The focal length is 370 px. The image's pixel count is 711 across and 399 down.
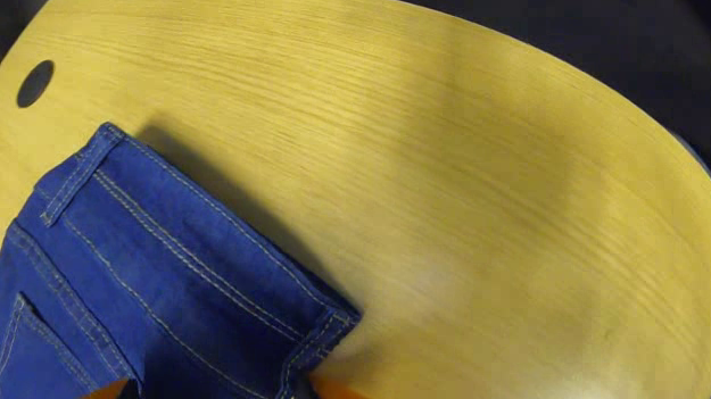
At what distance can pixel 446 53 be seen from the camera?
0.165 metres

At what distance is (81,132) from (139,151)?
102 millimetres

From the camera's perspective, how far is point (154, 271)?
0.122 meters

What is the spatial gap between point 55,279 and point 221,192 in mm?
94

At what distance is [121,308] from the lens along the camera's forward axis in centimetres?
11.8

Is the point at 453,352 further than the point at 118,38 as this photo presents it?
No

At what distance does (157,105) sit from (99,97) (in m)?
0.058

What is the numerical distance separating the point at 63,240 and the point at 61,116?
137 millimetres

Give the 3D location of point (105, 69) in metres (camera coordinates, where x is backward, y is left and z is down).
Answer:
(-0.195, 0.162, -0.111)

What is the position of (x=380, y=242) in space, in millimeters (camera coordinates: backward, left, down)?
(-147, -11, 19)

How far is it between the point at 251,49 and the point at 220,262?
0.132 meters

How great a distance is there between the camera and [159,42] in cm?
19.2

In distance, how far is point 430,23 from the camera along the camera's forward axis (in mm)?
170

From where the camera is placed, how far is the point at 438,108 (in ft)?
0.520

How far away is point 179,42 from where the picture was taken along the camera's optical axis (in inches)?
7.43

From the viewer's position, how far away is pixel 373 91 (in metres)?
0.164

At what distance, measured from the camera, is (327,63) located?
171mm

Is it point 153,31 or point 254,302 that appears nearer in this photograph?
point 254,302

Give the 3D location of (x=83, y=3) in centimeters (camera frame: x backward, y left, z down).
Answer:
(-23.0, 22.9, -23.0)

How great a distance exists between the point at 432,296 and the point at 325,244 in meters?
0.050

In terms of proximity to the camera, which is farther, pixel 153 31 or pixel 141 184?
pixel 153 31
